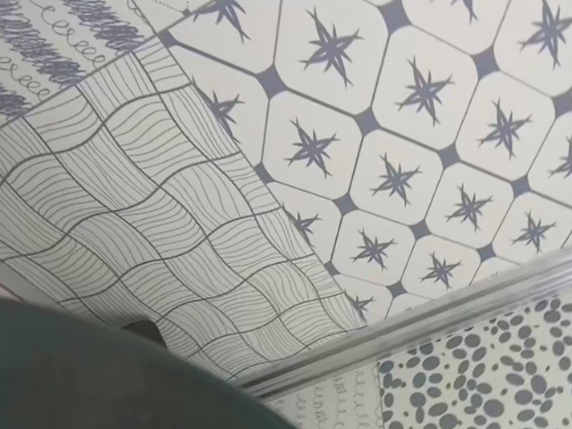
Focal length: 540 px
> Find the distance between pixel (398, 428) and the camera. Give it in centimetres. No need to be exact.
About 58 centimetres.
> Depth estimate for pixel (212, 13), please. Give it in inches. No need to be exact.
The depth is 18 inches.
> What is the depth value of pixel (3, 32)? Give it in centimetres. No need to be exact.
Pixel (3, 32) sits about 46 centimetres away.
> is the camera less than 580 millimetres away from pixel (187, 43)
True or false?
true
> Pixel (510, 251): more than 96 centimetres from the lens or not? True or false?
false
